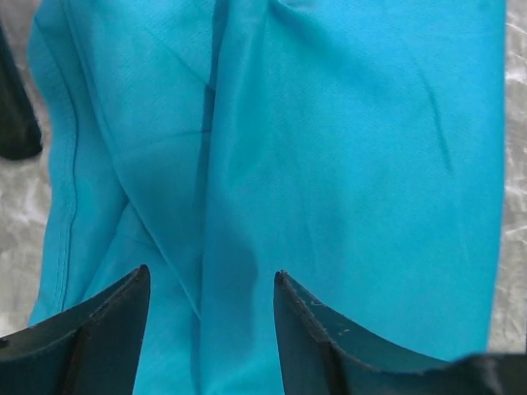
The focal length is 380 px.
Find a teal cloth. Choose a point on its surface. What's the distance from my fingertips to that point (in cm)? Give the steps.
Where the fingertips would meet: pixel (211, 279), depth ≈ 14.9 cm
Teal cloth: pixel (241, 140), depth ≈ 17.4 cm
Ahead = object depth - fingertip depth = 17.4 - 14.9 = 2.5 cm
Right of the fingertips ≈ 1.3 cm
Down from the fingertips ≈ -6.1 cm
Total distance = sqrt(ahead^2 + right^2 + down^2) = sqrt(2.5^2 + 1.3^2 + (-6.1)^2) = 6.7 cm
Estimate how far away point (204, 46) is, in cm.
18.5
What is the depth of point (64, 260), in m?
0.190
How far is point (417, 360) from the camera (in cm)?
6.8
